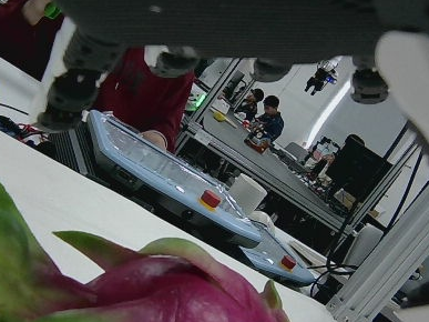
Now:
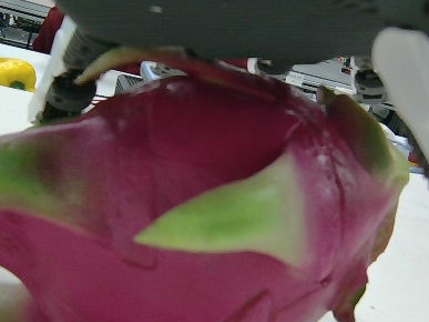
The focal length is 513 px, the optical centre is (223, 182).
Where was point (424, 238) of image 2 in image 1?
out of view
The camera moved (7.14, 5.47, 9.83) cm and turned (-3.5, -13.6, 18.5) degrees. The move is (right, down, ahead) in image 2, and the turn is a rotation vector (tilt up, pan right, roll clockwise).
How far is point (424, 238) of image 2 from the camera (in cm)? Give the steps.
Same point in image 1: out of view, so can't triangulate
Depth by eye ≈ 39.4 cm
